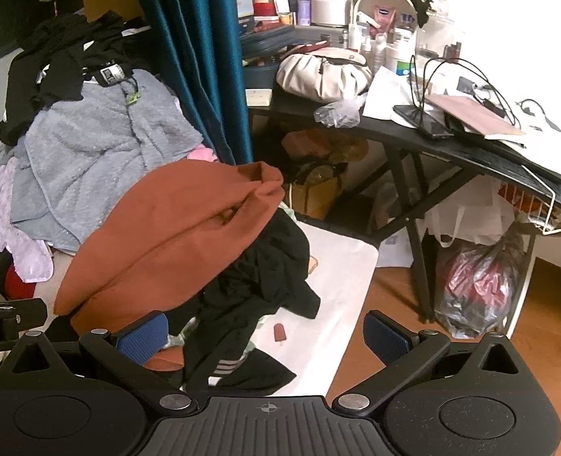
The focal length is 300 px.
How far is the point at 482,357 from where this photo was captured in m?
0.065

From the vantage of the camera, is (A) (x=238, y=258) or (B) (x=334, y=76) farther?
(B) (x=334, y=76)

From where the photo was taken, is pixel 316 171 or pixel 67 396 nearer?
pixel 67 396

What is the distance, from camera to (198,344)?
45.1 centimetres

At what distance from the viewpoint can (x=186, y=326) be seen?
1.573 ft

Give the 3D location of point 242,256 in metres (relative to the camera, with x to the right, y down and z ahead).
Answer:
(-0.060, 0.045, 0.485)

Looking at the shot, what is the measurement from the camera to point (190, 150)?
60.0cm

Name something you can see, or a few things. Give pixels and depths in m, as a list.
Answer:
- white mat (340,270): 0.626 m
- black desk (421,136): 0.618 m
- striped black garment (247,315): 0.466 m

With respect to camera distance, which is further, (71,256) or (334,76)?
(334,76)

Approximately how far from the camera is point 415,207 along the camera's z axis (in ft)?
2.575

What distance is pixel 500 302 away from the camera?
895 mm

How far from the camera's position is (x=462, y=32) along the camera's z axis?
78.0cm

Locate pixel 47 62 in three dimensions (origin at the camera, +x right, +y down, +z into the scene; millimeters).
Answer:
(-476, -357, 428)

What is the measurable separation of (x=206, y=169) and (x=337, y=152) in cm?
64.5

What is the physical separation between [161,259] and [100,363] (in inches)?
16.75

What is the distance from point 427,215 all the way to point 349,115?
551 millimetres

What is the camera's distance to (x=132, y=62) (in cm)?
54.9

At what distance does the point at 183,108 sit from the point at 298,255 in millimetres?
413
